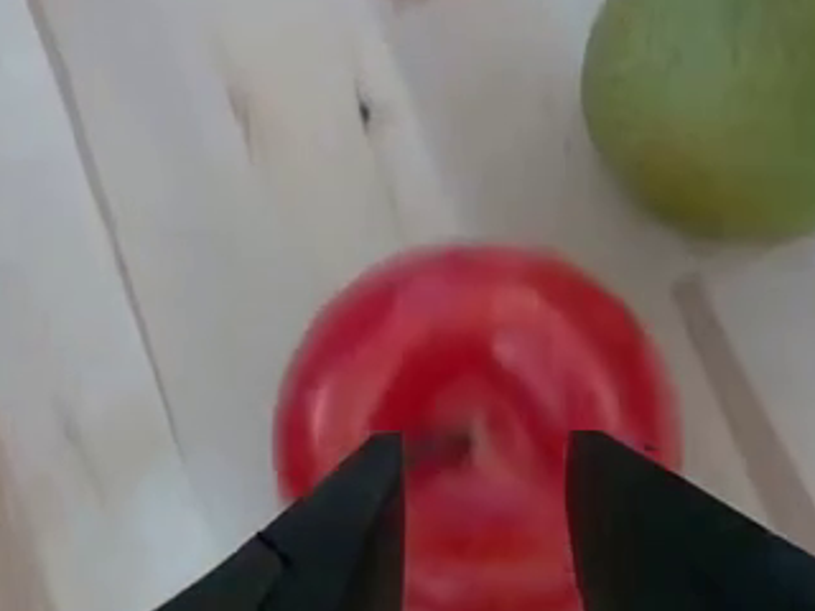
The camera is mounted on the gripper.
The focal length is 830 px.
Question: How far must the end effector move forward until its tips are level with the apple at (474,434)? Round it.
Answer: 3 centimeters along the approach axis.

